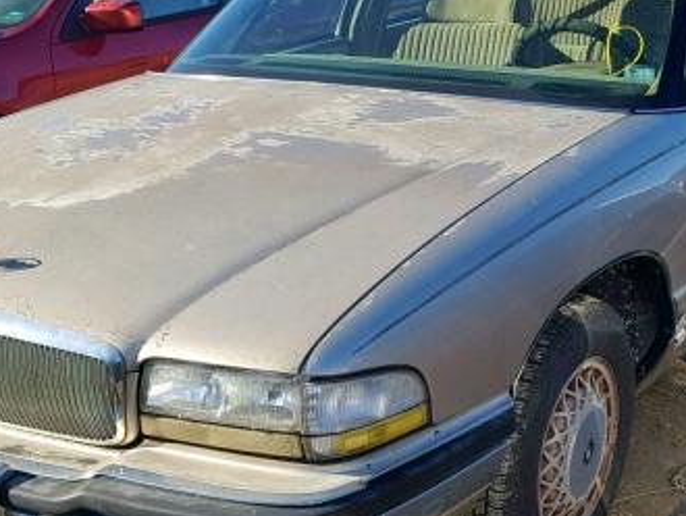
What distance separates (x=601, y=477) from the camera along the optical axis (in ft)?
10.5

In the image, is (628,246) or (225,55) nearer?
(628,246)

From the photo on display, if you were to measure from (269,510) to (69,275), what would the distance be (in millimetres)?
693

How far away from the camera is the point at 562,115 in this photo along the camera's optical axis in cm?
334

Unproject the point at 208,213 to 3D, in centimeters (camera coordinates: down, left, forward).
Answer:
(-10, 31, 282)

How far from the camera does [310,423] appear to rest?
7.59ft

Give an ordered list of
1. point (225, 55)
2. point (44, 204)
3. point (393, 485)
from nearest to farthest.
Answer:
point (393, 485)
point (44, 204)
point (225, 55)

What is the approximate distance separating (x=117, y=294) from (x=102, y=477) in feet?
1.22

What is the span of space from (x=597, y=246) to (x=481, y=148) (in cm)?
39

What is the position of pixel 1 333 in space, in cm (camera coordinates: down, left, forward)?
(16, 70, 253)

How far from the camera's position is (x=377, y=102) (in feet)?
11.7

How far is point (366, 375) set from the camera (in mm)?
2335

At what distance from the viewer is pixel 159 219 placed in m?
2.81

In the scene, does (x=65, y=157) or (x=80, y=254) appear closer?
(x=80, y=254)

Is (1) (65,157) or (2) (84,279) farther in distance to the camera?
(1) (65,157)

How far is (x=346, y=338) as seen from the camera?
233 centimetres

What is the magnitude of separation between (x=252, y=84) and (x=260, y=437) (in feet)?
5.75

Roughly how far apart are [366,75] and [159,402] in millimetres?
1678

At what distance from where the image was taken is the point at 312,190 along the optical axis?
292 centimetres

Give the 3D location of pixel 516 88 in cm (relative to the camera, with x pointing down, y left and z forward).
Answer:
(-48, -49, 356)

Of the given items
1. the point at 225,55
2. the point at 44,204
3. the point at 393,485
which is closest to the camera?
the point at 393,485

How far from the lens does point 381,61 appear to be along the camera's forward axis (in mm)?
3879

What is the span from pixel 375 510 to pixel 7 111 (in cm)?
343
